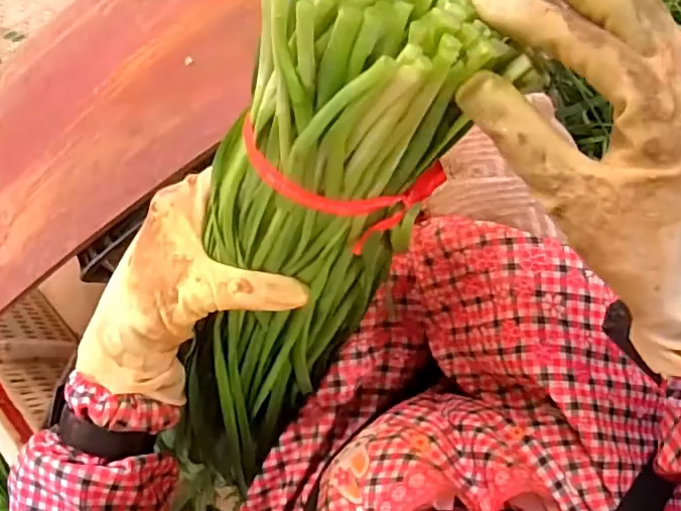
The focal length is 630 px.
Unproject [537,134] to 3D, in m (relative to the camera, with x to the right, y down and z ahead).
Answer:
(0.071, -0.045, 0.214)

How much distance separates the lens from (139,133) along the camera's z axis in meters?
0.607

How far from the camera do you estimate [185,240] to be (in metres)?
0.341

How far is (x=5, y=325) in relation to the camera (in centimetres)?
80.9

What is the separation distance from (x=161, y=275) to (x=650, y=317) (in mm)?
248

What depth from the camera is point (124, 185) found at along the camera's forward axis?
0.607m

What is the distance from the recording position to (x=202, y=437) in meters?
0.438

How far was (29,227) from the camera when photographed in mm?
631

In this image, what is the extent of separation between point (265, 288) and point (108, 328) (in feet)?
0.331

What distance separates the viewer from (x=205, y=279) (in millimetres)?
328

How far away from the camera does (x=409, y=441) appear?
1.213ft

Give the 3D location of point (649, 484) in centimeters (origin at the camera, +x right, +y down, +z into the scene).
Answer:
(21.5, 14.5, 36.8)

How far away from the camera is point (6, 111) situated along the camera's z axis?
65.5 centimetres

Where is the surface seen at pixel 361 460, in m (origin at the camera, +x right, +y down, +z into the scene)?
(0.014, 0.124, 0.367)
